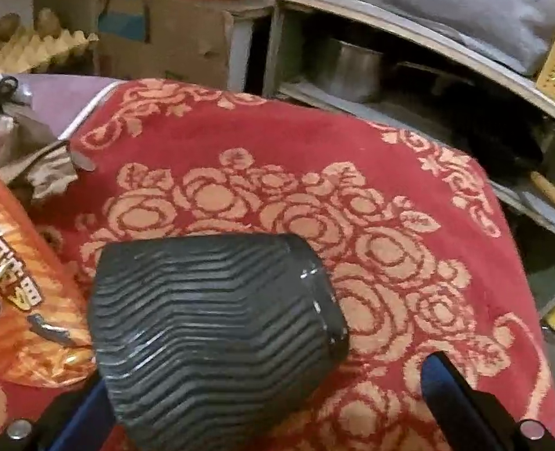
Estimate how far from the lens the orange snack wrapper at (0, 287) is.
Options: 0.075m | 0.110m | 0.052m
0.110m
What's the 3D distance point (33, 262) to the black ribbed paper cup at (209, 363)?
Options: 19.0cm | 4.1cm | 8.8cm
8.8cm
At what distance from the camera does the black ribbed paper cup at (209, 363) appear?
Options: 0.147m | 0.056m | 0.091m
0.091m
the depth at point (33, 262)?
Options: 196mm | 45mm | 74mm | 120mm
120mm
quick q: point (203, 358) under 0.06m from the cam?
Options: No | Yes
No
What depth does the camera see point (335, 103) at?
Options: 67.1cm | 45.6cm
67.1cm
